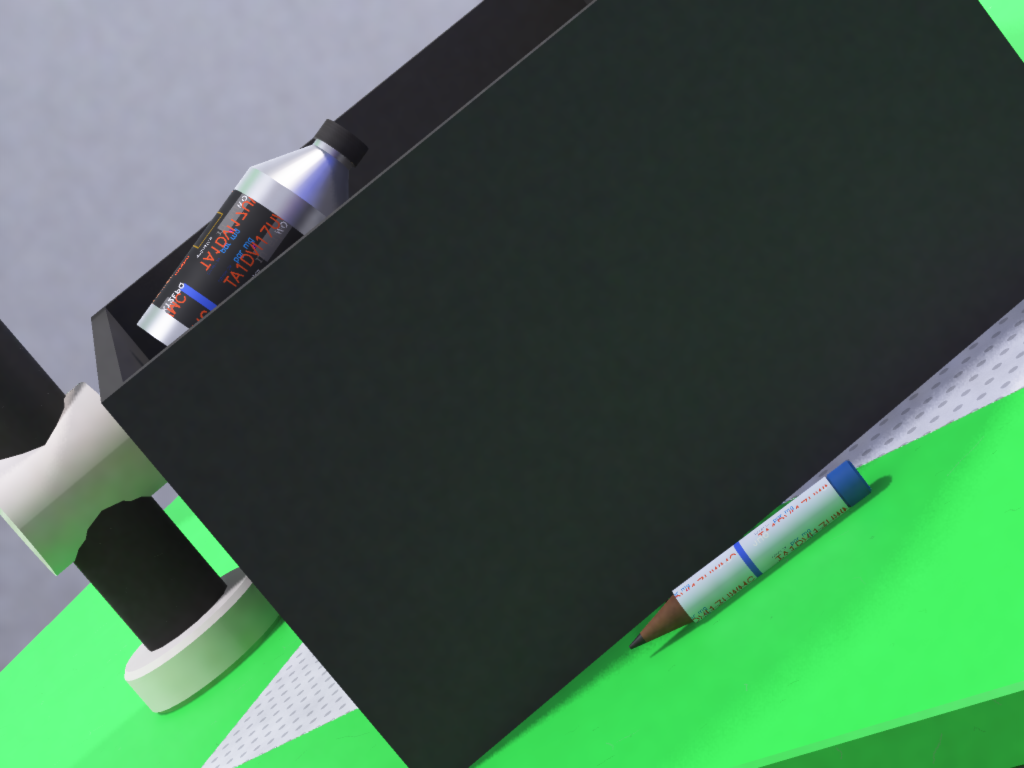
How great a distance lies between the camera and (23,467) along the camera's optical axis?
1.467m

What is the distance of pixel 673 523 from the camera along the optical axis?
3.357 ft

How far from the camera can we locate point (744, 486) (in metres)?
1.028

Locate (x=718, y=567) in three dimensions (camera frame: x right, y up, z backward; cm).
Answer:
(8.4, -7.5, -96.7)

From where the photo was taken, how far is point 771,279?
1022mm

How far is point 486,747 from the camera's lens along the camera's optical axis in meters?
1.017

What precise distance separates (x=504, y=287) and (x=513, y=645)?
6.04 inches

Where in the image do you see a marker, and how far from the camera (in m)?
(758, 551), 0.964 m

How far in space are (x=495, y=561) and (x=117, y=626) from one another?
95.0 centimetres

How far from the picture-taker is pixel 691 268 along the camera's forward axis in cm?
101.5

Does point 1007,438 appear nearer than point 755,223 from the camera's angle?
Yes

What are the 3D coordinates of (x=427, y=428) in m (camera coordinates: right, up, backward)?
(-0.036, -0.019, -1.000)

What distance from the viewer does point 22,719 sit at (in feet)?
6.025

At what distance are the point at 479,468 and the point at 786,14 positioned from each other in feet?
0.767

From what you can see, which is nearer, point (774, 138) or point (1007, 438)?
point (1007, 438)

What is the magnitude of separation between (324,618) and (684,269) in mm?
213

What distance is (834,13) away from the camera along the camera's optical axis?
1.017m

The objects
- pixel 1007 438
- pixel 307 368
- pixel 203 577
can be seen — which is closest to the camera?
pixel 1007 438
